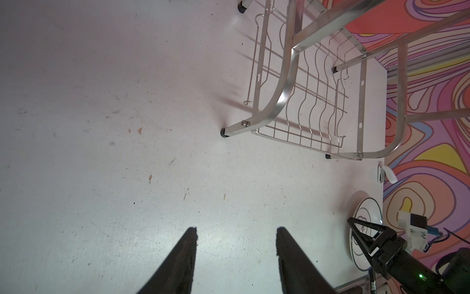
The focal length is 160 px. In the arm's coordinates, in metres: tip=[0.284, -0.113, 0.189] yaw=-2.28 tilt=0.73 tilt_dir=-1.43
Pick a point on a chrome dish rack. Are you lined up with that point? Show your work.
Chrome dish rack: at (287, 84)
Where the gripper would land, going straight down: (174, 187)
Gap right in the image ~ 0.078 m
Gap up in the image ~ 0.110 m
Image right, in the arm's axes = (cos(yaw), sin(yaw)) = (cos(-2.28), sin(-2.28)) = (-0.651, -0.759)
Image up, in the arm's axes = (-sin(yaw), cos(yaw)) = (0.759, -0.651)
Move = gap right * image right + gap up * image up = 0.078 * (-0.651, -0.759) + 0.110 * (0.759, -0.651) = (0.033, -0.131) m
Goal = tip + move = (0.284, -0.113) + (0.033, -0.131) = (0.317, -0.244) m
Length of the move = sqrt(0.033**2 + (-0.131)**2) = 0.135 m
Lined up (within 0.02 m)? 0.135 >= 0.02, so no
